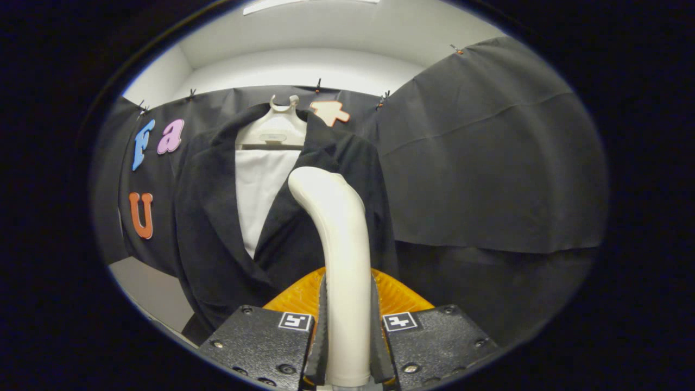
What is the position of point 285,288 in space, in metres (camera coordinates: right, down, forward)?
(-0.095, 0.146, 0.205)

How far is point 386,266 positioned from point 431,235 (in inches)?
10.40

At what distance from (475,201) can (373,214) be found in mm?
279

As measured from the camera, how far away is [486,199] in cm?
32.2

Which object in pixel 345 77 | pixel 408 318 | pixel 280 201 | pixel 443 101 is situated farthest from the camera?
pixel 345 77

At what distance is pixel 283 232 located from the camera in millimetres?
217

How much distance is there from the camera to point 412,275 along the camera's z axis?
536 mm

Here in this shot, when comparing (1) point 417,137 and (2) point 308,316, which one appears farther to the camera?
(1) point 417,137

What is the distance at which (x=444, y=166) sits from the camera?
1.436ft

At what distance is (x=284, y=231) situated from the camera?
0.22 meters

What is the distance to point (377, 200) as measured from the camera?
286 millimetres

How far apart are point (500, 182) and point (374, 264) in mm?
341

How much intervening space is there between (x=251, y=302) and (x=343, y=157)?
307 mm

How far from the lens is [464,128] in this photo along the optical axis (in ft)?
1.19

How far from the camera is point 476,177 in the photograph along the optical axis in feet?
1.13

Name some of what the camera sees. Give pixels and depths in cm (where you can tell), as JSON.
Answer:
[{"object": "white hanger", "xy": [271, 131]}, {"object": "black cloth wall", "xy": [488, 163], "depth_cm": 31.2}, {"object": "white shirt", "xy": [261, 190], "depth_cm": 23.5}, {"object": "black jacket", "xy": [209, 238], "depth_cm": 17.9}]

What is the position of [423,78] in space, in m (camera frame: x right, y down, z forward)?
(0.282, -0.545, 0.480)

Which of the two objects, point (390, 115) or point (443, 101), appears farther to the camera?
point (390, 115)
